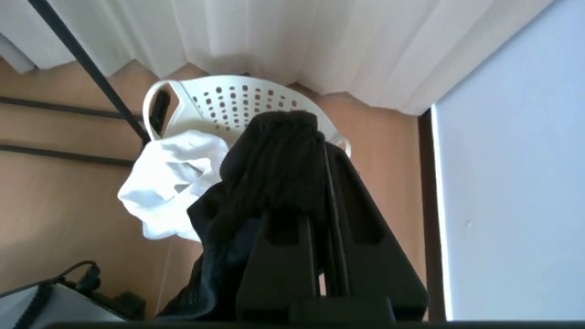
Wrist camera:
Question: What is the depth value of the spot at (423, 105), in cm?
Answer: Roughly 109.7 cm from the viewpoint.

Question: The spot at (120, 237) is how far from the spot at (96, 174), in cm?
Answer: Roughly 22.3 cm.

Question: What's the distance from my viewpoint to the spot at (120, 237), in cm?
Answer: Somewhere near 89.4 cm.

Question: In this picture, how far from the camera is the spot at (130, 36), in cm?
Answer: The depth is 88.8 cm.

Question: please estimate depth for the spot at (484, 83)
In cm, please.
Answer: It's 84.0 cm away.

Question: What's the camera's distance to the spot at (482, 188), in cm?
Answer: Close to 80.3 cm.

